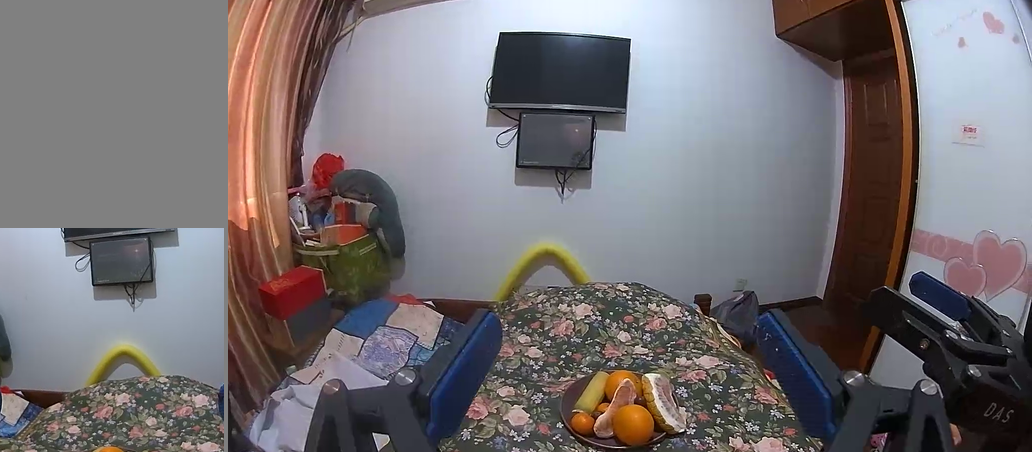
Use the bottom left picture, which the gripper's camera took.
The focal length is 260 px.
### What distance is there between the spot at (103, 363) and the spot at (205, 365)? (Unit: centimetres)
70.3 cm

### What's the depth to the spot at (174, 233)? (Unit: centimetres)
154.2 cm

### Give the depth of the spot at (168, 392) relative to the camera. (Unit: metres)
0.876 m

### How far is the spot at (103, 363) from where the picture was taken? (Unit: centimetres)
177.2 cm

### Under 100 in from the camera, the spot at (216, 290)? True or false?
true

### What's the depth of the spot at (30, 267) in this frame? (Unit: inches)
69.8 in

